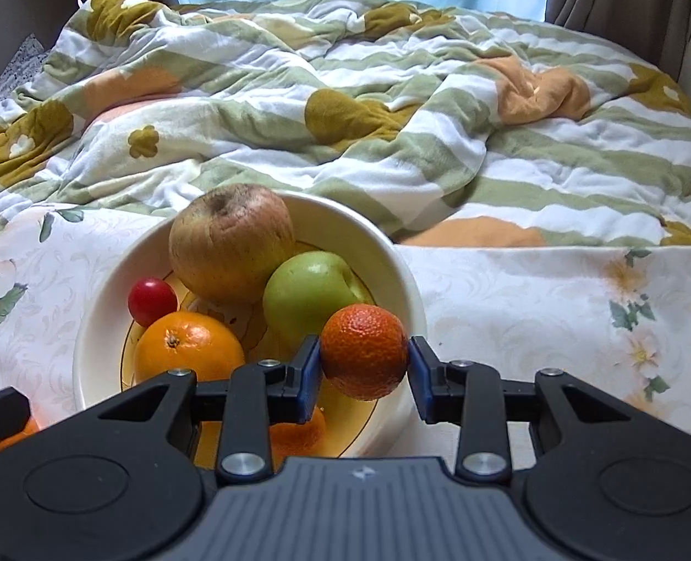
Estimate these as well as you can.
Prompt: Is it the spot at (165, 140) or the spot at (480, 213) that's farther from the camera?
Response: the spot at (165, 140)

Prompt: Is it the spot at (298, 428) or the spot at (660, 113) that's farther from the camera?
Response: the spot at (660, 113)

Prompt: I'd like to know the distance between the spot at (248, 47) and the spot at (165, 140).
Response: about 0.282 m

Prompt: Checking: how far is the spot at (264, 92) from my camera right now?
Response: about 0.640 m

